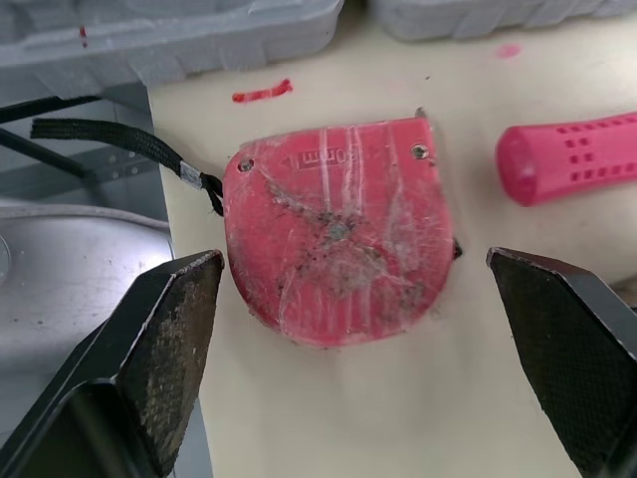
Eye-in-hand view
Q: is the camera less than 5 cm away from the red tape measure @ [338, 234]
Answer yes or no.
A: no
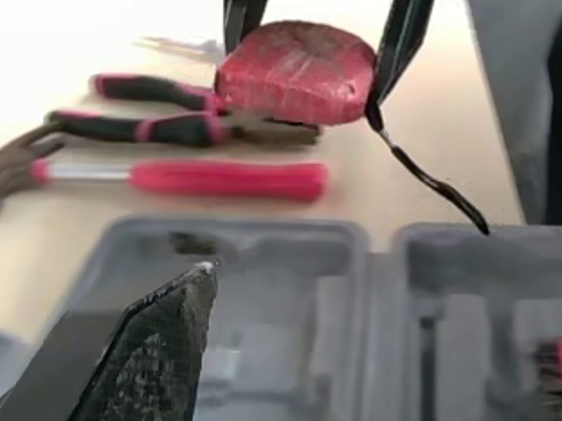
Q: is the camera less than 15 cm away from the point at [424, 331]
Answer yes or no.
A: no
